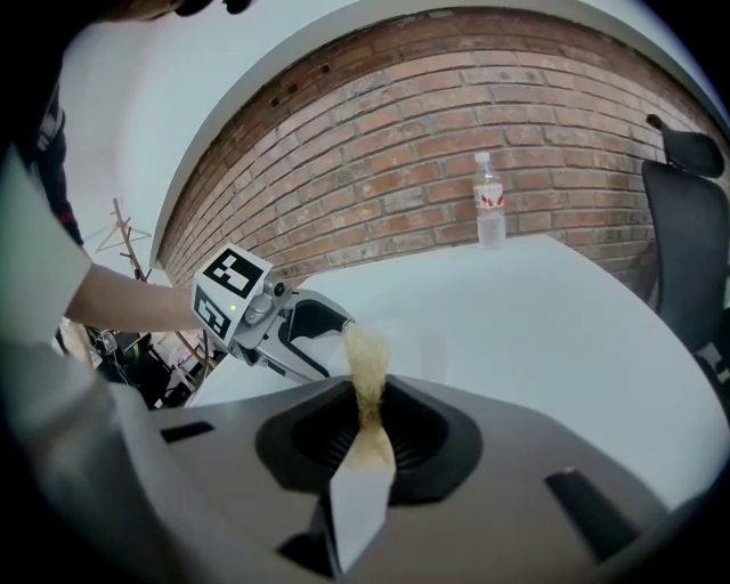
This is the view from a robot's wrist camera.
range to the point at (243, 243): 674 millimetres.
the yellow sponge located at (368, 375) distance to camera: 94 millimetres.
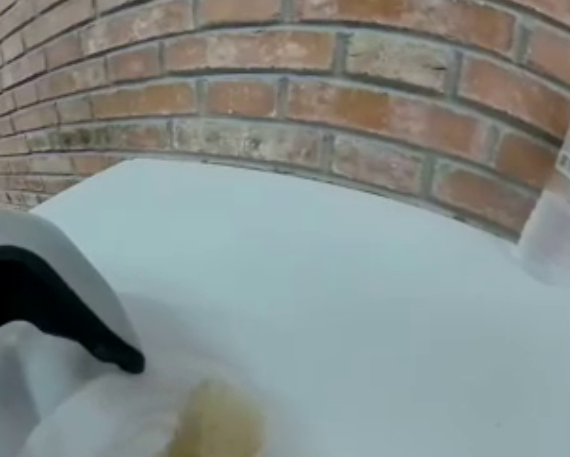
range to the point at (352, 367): 155 millimetres.
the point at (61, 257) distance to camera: 104 millimetres.
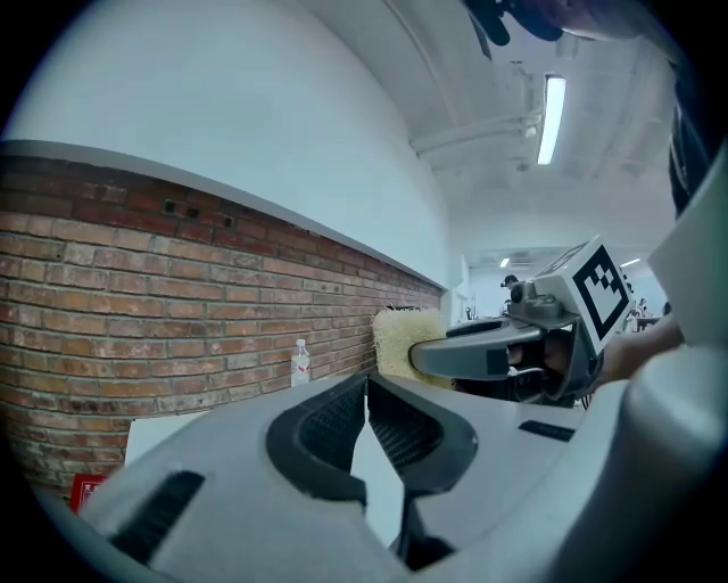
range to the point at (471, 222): 2589 millimetres.
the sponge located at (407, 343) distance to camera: 139 millimetres.
